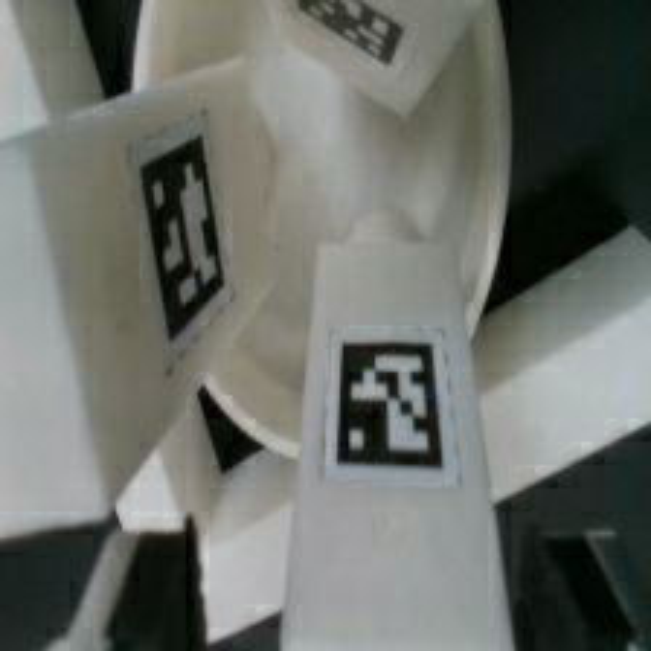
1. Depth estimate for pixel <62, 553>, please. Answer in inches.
approximately 7.7 in
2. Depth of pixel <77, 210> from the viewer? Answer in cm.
approximately 7.6 cm
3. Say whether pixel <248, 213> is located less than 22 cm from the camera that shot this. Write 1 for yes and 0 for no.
1
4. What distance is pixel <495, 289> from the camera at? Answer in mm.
approximately 156 mm
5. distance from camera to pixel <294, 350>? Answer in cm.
approximately 15.9 cm
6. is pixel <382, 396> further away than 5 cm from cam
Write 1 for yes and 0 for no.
1
